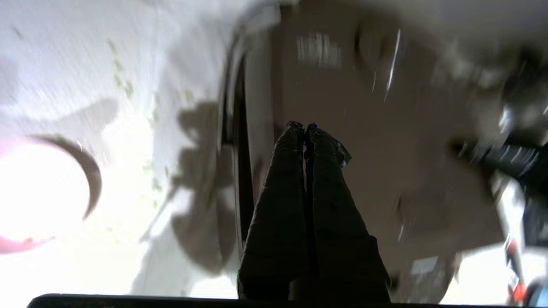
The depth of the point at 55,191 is 322 millimetres.
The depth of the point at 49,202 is 317 millimetres.
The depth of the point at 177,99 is 403 millimetres.
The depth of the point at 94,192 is 340 millimetres.
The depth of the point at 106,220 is 340 millimetres.
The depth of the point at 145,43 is 392 millimetres.
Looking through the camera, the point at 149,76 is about 390 millimetres away.
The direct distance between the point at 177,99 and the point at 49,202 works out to 198 millimetres.
